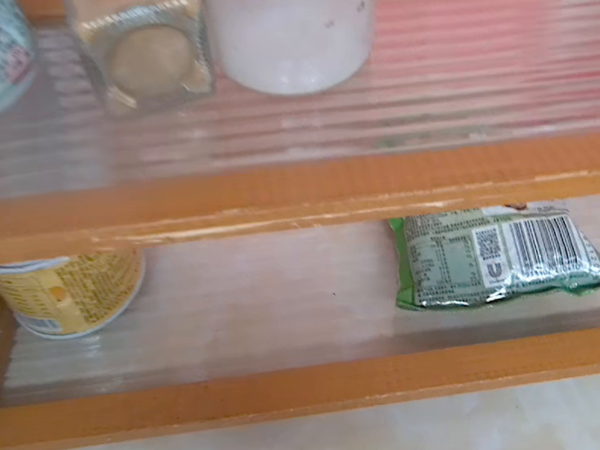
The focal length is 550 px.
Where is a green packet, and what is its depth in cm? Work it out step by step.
Pixel: (486, 255)
Edges: (400, 265), (591, 244)
Apparent size = √((591 − 400)² + (265 − 244)²) = 192 px
True size ≈ 10.0 cm
Depth = focal length × true size ÷ apparent size = 550 × 10.0 ÷ 192 = 28.6 cm
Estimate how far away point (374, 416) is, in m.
0.279
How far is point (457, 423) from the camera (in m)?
0.275
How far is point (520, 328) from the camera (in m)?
0.300
